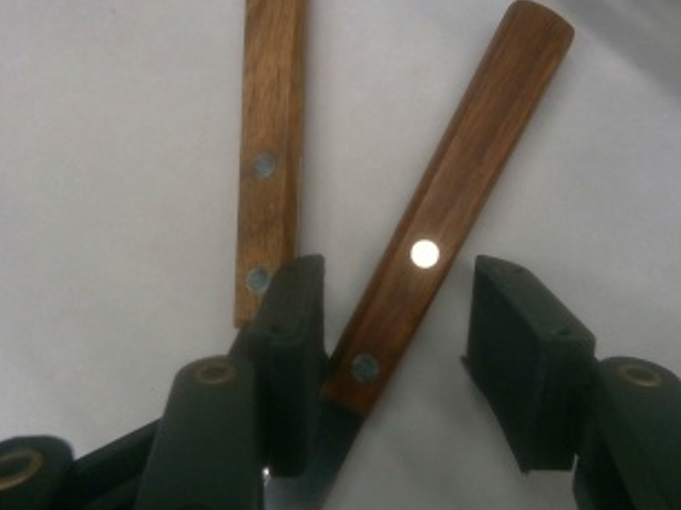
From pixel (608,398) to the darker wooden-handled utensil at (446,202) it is 0.054 m.
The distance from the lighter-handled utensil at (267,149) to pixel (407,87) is 0.039 m.
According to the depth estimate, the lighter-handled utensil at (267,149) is 0.114 m from the camera.
